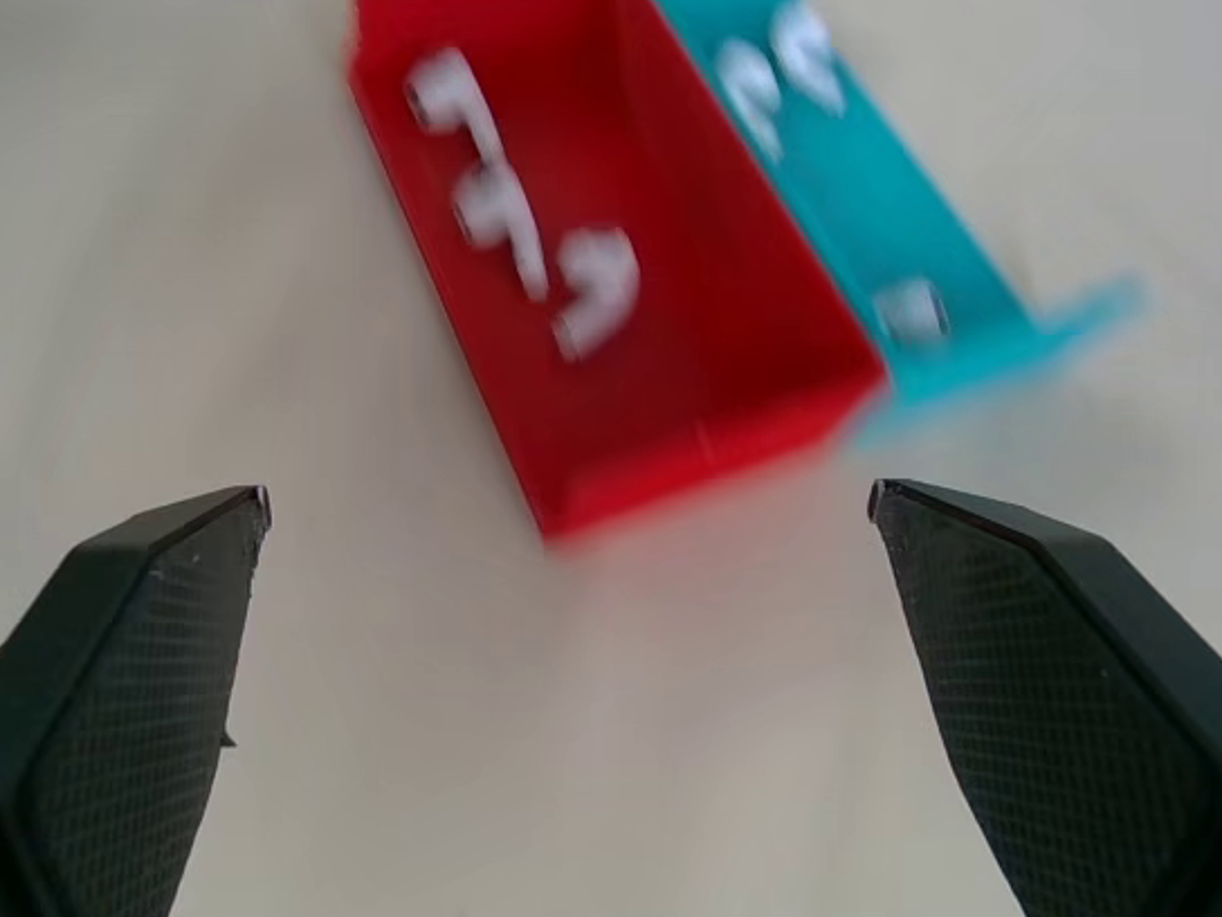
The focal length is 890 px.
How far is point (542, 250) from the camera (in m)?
0.28
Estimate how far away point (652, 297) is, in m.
0.27
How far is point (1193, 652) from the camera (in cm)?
6.3
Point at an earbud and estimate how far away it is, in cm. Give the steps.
Position in the image: (441, 88)
Opposite edges: (424, 127), (484, 97)
Span in pixels = sqrt((484 - 424)^2 + (127 - 97)^2) = 67 px
Real span: about 2.2 cm
Distance = focal length * real span / span in pixels = 890 * 2.2 / 67 = 29.2 cm
